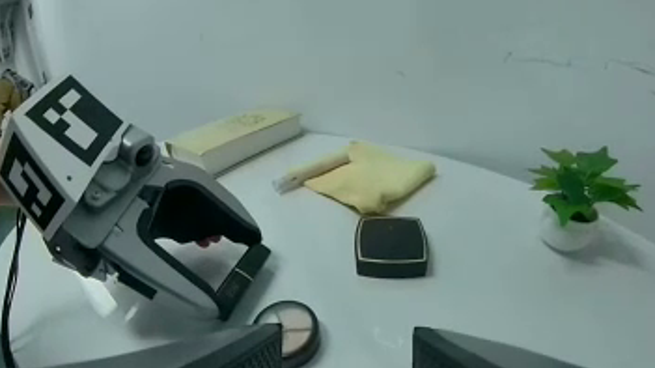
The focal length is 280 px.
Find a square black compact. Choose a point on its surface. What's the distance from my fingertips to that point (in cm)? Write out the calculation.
Where the fingertips would meet: pixel (335, 329), depth: about 10.7 cm
Square black compact: pixel (390, 247), depth: about 25.4 cm
Ahead = object depth - fingertip depth = 25.4 - 10.7 = 14.7 cm
Right of the fingertips: about 4.2 cm
Down from the fingertips: about -0.7 cm
Total distance = sqrt(ahead^2 + right^2 + down^2) = sqrt(14.7^2 + 4.2^2 + (-0.7)^2) = 15.3 cm
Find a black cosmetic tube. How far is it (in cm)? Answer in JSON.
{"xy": [243, 275], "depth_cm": 21.8}
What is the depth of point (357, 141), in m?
0.521
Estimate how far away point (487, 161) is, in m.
0.423
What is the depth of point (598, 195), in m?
0.211
